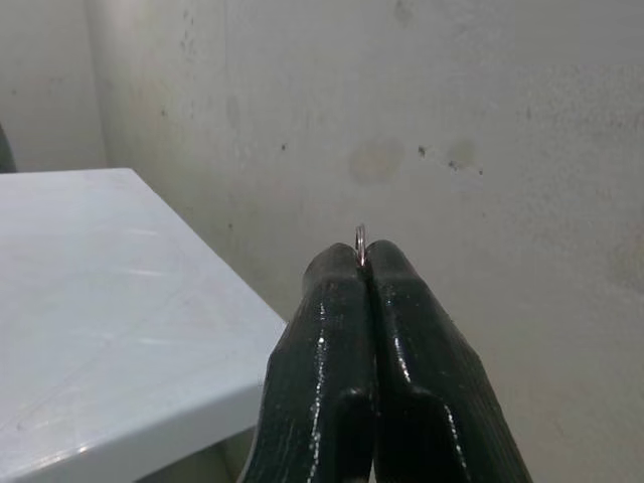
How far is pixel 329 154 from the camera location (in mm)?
490

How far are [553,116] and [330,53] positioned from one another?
0.884 feet

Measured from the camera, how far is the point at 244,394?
1.009 ft

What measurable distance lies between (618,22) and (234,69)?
22.01 inches

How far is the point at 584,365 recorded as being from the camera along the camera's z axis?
0.918 feet

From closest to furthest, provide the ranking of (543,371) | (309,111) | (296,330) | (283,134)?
(296,330), (543,371), (309,111), (283,134)

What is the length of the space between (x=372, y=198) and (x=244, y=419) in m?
0.244

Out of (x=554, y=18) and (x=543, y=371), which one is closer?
(x=554, y=18)

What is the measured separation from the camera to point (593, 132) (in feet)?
0.836

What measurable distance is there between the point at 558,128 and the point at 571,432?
0.215m

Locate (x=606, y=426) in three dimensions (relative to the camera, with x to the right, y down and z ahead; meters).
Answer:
(0.191, 0.128, 0.275)

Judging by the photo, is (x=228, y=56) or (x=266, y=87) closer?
(x=266, y=87)

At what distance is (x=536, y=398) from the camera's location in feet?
1.021

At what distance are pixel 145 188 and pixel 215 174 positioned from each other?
138mm

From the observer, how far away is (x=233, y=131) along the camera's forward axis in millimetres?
715

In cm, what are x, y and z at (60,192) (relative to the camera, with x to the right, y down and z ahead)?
(-50.8, -8.3, 79.8)

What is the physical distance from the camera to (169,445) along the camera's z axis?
0.919 feet

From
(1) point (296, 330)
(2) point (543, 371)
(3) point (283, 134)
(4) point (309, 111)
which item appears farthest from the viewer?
(3) point (283, 134)

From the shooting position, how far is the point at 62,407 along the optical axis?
0.269 m

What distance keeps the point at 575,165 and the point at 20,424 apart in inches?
15.22

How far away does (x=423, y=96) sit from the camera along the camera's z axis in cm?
36.1

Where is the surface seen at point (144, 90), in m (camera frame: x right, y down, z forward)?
(-0.460, -0.377, 1.063)
